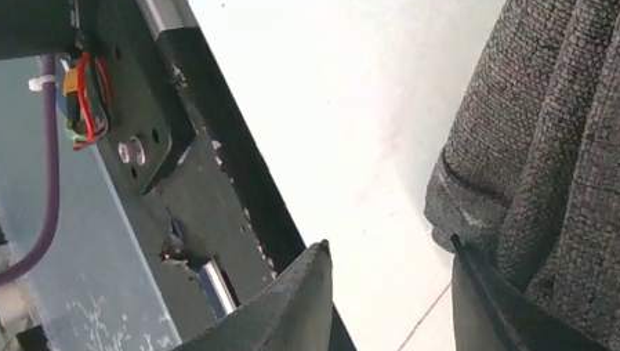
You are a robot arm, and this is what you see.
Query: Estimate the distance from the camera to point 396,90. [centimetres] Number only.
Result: 15.4
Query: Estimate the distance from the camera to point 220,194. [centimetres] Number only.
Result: 24.6
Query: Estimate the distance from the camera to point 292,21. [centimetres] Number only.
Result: 18.3
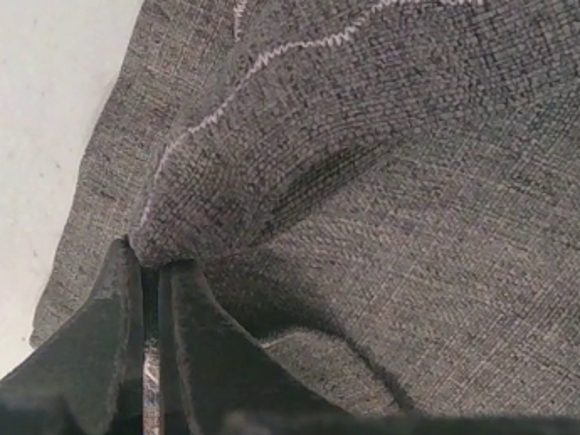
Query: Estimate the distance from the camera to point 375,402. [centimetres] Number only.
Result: 19.0
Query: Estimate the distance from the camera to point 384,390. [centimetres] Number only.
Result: 19.0
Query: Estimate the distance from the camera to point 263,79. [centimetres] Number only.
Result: 12.5
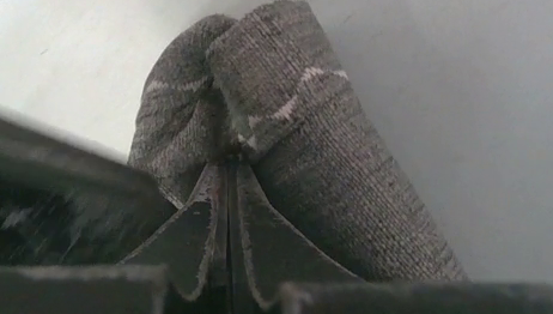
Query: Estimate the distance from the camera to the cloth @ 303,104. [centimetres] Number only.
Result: 11.4
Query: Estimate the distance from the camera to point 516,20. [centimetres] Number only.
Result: 12.3
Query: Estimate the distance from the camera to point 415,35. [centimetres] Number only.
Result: 13.5
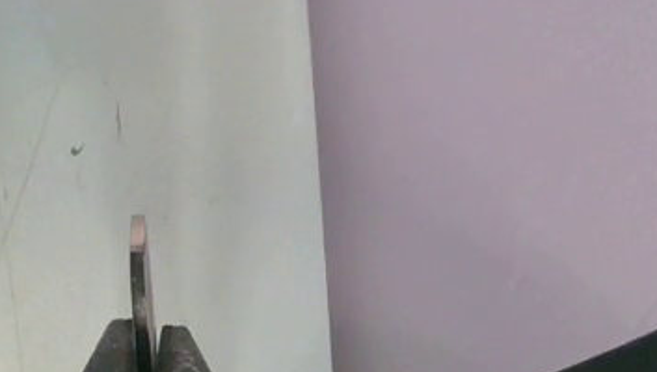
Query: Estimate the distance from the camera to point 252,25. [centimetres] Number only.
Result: 66.7
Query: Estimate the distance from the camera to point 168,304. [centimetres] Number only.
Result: 52.9
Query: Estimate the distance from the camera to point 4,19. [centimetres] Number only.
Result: 39.5
